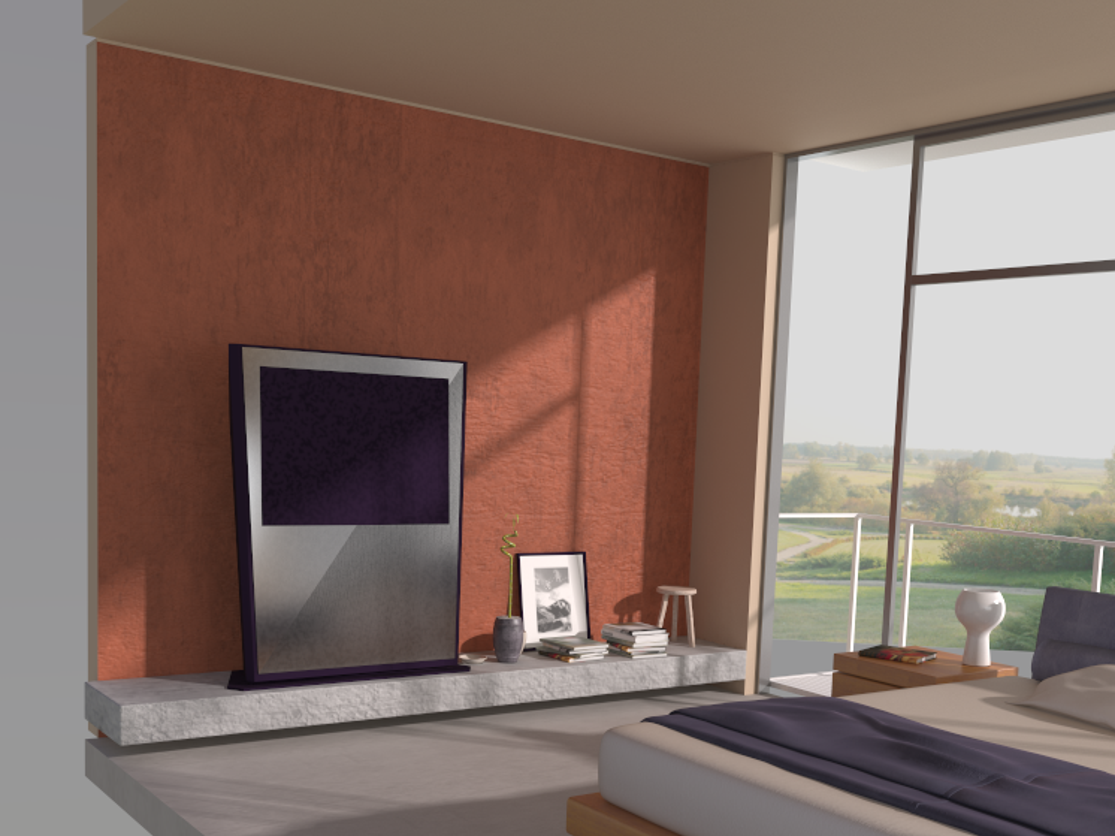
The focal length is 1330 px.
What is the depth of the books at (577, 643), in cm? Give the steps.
Edges: (539, 644), (607, 644)
Real size ≈ 38.2 cm
Size in the image = 607 - 539 = 68 px
Distance from the camera = focal length · real size / size in the image = 1330 · 38.2 / 68 = 747.1 cm
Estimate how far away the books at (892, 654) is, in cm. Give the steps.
Edges: (858, 652), (936, 657)
Real size ≈ 36.3 cm
Size in the image = √((936 - 858)² + (657 - 652)²) = 78 px
Distance from the camera = focal length · real size / size in the image = 1330 · 36.3 / 78 = 619.0 cm
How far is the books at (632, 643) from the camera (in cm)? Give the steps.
Edges: (609, 644), (667, 641)
Real size ≈ 33.4 cm
Size in the image = √((667 - 609)² + (644 - 641)²) = 58 px
Distance from the camera = focal length · real size / size in the image = 1330 · 33.4 / 58 = 765.9 cm
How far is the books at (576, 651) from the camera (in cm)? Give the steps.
Edges: (536, 648), (606, 653)
Real size ≈ 39.2 cm
Size in the image = √((606 - 536)² + (653 - 648)²) = 70 px
Distance from the camera = focal length · real size / size in the image = 1330 · 39.2 / 70 = 744.8 cm
